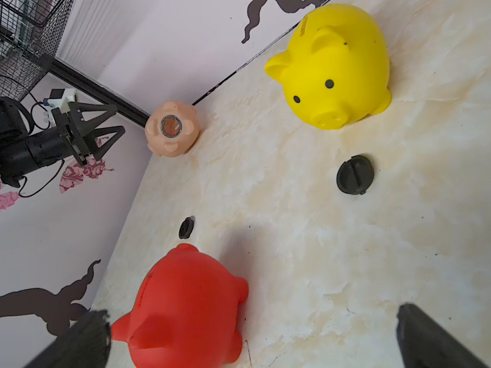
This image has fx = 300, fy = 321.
Query: From the tips of the fingers, how far is it to the yellow piggy bank, in millimetres?
Result: 210 millimeters
